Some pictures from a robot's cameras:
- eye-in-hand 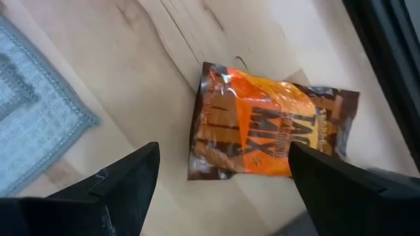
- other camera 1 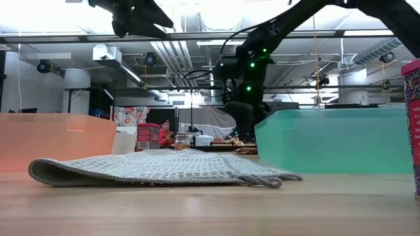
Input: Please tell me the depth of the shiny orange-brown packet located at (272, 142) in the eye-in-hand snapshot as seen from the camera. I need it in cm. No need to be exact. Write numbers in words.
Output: fourteen centimetres
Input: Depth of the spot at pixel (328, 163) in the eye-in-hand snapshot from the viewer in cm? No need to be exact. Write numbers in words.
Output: eight centimetres
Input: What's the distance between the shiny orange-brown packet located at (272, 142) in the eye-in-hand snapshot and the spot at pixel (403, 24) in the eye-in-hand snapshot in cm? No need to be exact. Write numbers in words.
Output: thirteen centimetres
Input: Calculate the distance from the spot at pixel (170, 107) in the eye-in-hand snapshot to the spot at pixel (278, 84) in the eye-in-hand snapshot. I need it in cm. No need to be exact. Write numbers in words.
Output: eight centimetres
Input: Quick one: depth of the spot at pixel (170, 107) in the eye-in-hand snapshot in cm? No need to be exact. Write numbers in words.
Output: fourteen centimetres
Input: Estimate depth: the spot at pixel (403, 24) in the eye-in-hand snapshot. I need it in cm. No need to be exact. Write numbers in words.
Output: fifteen centimetres
